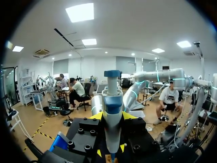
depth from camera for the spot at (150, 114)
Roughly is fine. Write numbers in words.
one hundred eighty-nine centimetres

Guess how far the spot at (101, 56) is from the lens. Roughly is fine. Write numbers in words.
five hundred three centimetres

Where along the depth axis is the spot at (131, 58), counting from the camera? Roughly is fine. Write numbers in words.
five hundred fifty-one centimetres

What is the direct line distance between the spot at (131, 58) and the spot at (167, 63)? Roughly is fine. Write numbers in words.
three hundred fifty-eight centimetres

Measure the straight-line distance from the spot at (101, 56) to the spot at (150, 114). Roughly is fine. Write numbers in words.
four hundred eighty centimetres

